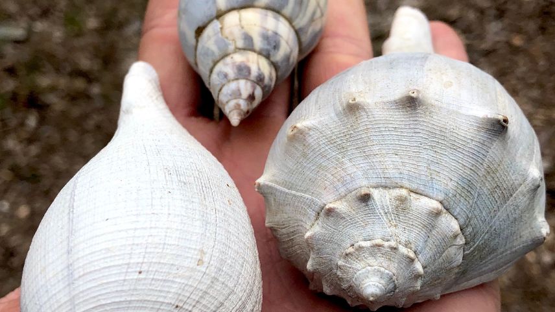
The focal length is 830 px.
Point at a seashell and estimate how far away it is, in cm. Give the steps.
Position in the image: (404, 179)
Opposite edges: (266, 215), (536, 145)
Apparent size = √((536 - 266)² + (215 - 145)²) = 279 px
Actual size ≈ 8.2 cm
Depth = focal length × actual size / apparent size = 830 × 8.2 / 279 = 24.4 cm
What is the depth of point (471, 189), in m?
0.24
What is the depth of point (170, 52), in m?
0.34
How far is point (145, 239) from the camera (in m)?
0.23
